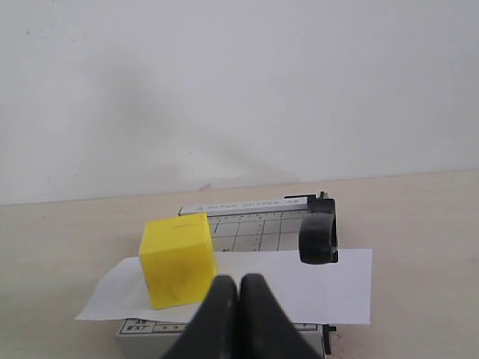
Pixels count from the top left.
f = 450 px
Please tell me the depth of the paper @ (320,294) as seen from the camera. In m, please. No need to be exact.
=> about 0.39 m
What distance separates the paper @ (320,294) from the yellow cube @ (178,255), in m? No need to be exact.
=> about 0.13 m
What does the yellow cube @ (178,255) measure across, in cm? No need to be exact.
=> about 6 cm
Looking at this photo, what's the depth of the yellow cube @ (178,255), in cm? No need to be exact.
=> about 39 cm
